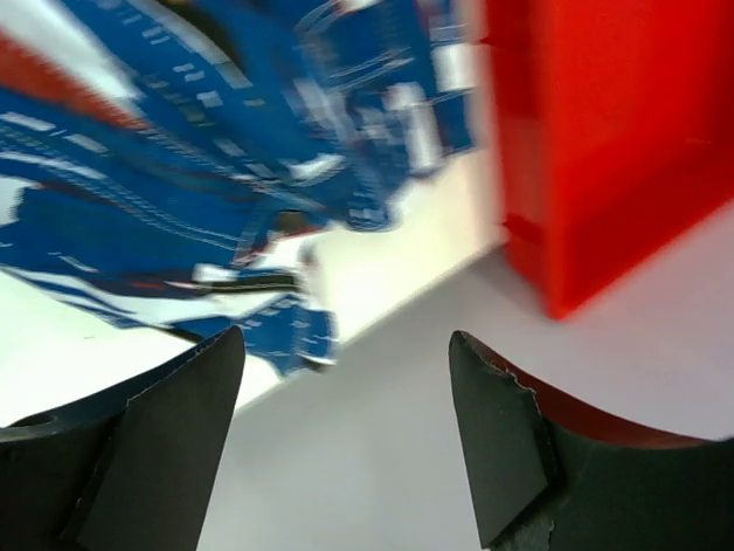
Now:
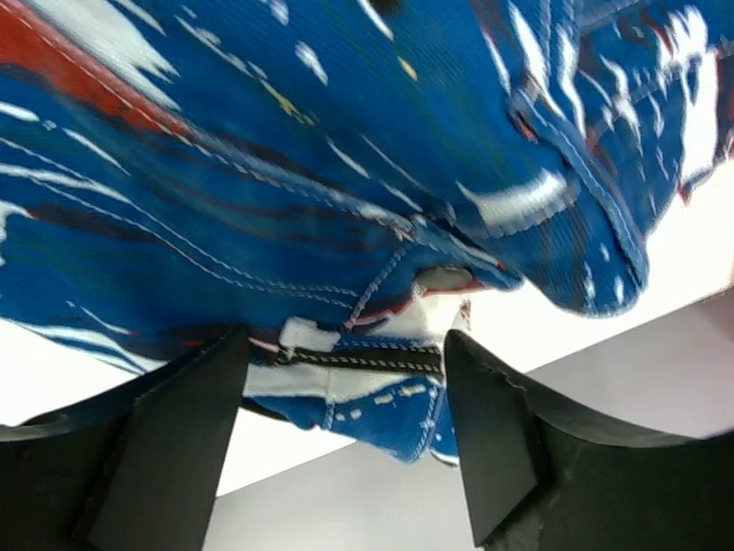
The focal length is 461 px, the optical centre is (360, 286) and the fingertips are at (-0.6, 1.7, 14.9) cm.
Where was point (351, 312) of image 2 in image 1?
[233, 253]
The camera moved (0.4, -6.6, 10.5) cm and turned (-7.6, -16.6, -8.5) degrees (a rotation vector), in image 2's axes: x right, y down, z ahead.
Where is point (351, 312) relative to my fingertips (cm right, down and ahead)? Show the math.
In image 1: (233, 253)
Lens distortion: small
Without the rotation = (233, 253) rotated by (7.6, 16.6, 8.5) degrees = (379, 184)
Parallax in y = 184 - 312 = -128 px
Pixels from centre = 184 - 286 = -102 px
Depth = (focal length × move down - pixels from centre × move ahead) / parallax = (461 × (-6.6) - (-102) × 10.5) / (-128) = (-3042.6 - (-1071)) / (-128) = -1971.6 / (-128) = 15.4 cm
Right of the camera = (x - centre x) × depth / focal length = (351 - 360) × 15.4 / 461 = -0.3 cm
Down from the camera = (y - centre y) × depth / focal length = (312 - 286) × 15.4 / 461 = 0.9 cm
Offset = (right, down, depth) - fingertips = (-0.3, 0.9, 15.4) - (-0.6, 1.7, 14.9) = (0.3, -0.8, 0.5) cm
Would the fingertips close on that exact spot? maybe
